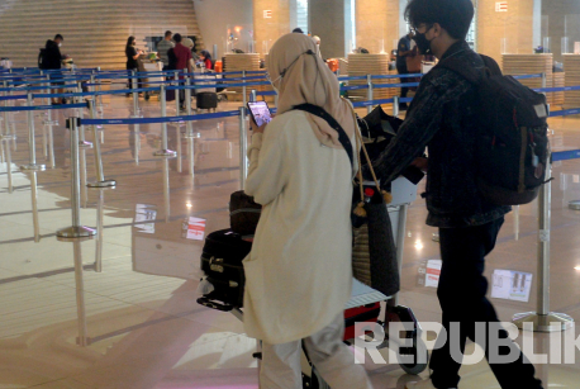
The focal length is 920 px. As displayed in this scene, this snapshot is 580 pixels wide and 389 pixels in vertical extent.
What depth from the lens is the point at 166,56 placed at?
2501 cm

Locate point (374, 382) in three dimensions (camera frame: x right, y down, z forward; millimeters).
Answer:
(369, 821, 4045)

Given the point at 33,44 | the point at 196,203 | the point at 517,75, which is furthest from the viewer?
the point at 33,44

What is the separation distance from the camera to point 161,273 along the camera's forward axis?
5.97 meters

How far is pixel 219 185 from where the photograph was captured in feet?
31.5

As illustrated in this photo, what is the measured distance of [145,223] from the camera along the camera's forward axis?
755cm

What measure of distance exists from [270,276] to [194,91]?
1797 cm

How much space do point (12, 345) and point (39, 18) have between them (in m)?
27.1

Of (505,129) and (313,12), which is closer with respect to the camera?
(505,129)

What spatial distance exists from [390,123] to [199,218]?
4241mm

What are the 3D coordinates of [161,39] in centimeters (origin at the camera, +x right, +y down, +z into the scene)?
(-344, -414, 2447)

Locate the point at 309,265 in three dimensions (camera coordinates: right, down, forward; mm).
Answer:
(65, 234, 3036)

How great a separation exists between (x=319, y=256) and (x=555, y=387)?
4.81ft

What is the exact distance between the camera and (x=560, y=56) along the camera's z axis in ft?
63.1

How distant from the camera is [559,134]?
551 inches

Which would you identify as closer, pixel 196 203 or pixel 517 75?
pixel 196 203

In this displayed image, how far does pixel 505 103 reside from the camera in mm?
3198

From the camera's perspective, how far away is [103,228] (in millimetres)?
7326

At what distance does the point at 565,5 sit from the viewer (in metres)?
19.5

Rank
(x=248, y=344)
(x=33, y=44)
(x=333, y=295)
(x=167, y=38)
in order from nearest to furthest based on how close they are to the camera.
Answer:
1. (x=333, y=295)
2. (x=248, y=344)
3. (x=167, y=38)
4. (x=33, y=44)

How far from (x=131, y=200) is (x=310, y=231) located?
5874 millimetres

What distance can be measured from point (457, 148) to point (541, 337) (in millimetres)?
1638

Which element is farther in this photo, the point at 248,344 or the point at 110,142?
the point at 110,142
